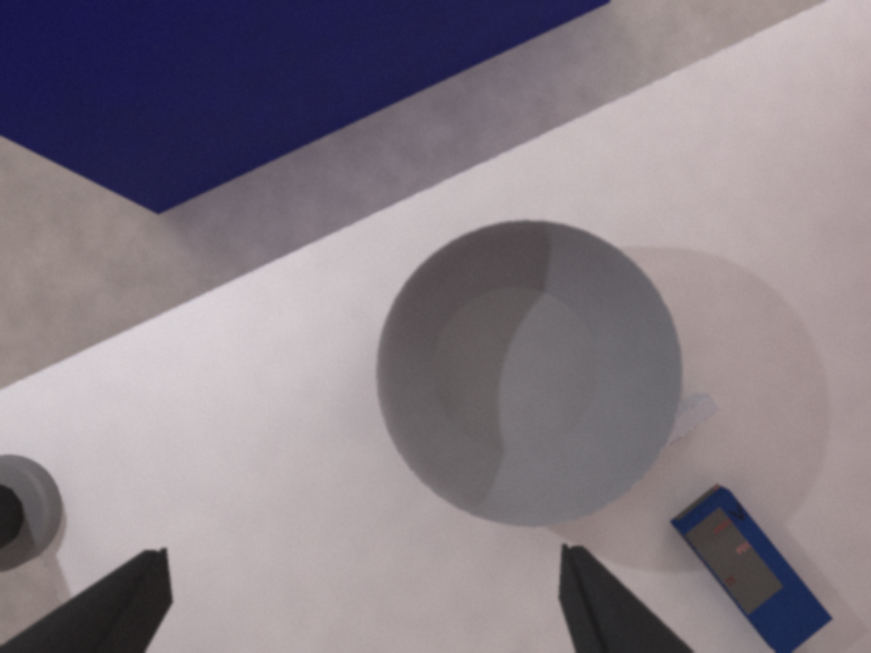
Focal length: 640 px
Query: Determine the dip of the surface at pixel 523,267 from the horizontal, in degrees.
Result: roughly 49 deg
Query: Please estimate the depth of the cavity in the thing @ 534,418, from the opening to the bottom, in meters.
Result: roughly 0.083 metres
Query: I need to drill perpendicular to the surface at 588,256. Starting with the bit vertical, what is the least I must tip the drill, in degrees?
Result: roughly 74 deg
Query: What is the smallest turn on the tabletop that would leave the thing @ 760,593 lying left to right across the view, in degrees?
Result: roughly 52 deg
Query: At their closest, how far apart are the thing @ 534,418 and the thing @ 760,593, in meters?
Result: roughly 0.078 metres
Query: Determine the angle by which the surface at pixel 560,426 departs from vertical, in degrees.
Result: roughly 90 deg
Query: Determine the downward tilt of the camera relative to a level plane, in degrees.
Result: roughly 87 deg
